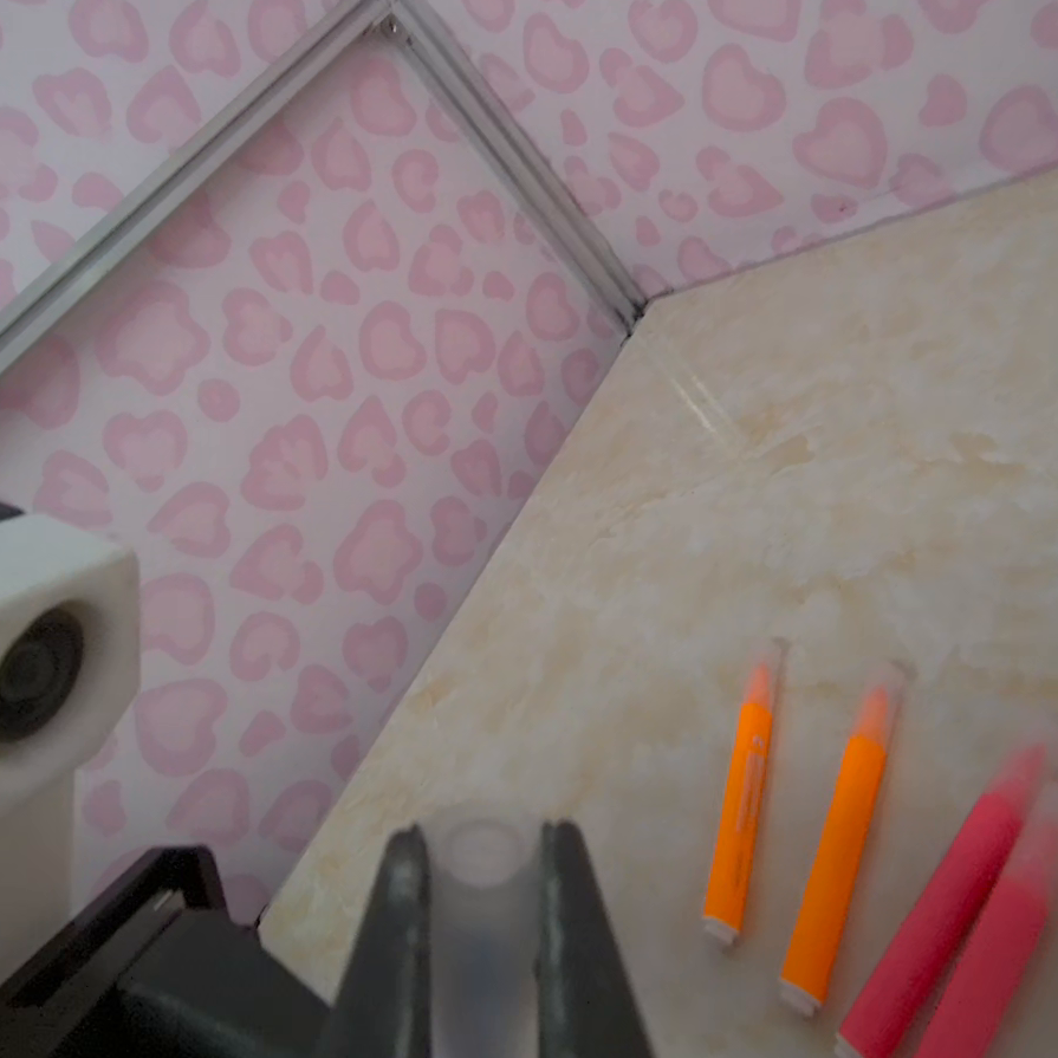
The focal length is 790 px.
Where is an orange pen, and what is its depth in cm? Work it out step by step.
Location: (753, 737)
Endpoints: (718, 940), (771, 639)
Span in pixels = sqrt((771 - 718)^2 + (940 - 639)^2) = 306 px
Physical span: about 13.8 cm
Depth = focal length * physical span / span in pixels = 790 * 13.8 / 306 = 35.6 cm
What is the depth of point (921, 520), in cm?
39.9
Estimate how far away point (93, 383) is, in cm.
63.2
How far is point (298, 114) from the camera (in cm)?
73.4
